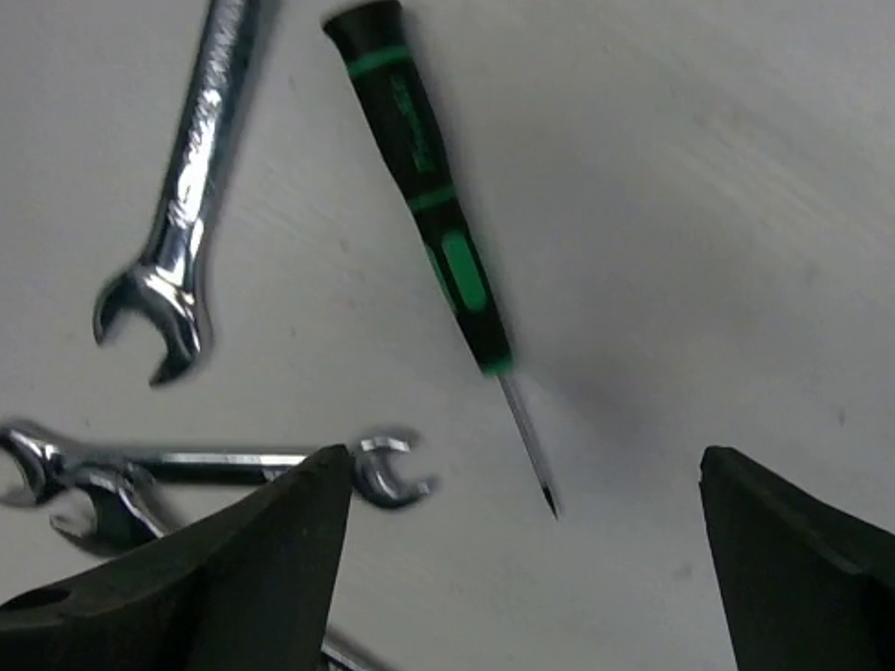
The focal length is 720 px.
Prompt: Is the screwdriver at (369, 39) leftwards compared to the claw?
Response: Yes

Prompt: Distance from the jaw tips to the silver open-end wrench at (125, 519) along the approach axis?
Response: 3.2 centimeters

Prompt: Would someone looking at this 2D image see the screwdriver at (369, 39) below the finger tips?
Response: No

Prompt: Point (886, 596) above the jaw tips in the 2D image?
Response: No

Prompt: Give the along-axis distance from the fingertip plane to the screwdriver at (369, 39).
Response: 8.5 centimeters

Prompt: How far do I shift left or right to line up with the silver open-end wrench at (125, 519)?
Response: Left: 12.8 centimeters

